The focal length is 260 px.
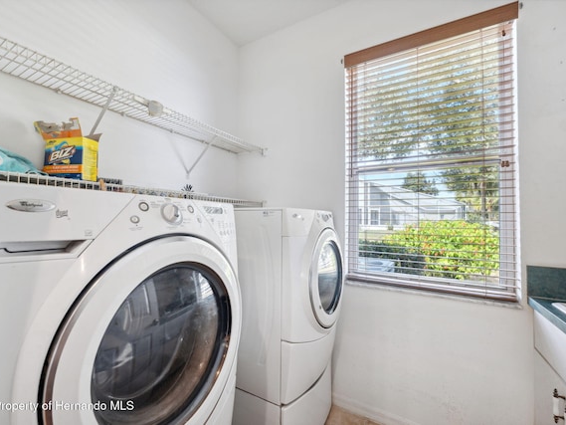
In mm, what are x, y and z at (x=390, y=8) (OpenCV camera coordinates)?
(685, -1308, 1696)

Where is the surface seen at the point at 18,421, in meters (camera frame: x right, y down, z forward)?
(-0.48, 0.37, 0.44)

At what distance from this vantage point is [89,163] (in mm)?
1023

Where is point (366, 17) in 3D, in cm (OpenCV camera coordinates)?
(56, -131, 177)

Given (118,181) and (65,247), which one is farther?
(118,181)

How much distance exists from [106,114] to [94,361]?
129 cm

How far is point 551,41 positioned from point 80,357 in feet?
7.28

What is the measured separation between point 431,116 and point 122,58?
1820mm

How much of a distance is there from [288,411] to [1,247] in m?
1.28

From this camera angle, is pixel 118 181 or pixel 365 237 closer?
pixel 118 181

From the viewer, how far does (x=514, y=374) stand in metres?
1.36

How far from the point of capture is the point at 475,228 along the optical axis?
148 cm

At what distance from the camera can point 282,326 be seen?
1.21 m

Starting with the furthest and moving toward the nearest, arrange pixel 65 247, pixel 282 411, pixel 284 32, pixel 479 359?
pixel 284 32
pixel 479 359
pixel 282 411
pixel 65 247

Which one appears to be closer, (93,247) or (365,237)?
(93,247)

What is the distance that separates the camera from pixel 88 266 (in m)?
0.53

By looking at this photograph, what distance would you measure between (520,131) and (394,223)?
2.49 feet

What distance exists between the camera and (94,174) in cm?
105

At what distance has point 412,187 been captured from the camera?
165cm

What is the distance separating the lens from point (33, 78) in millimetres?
1063

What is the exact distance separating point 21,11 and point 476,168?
90.4 inches

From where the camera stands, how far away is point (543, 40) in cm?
135

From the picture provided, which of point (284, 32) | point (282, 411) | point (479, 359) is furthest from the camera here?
point (284, 32)
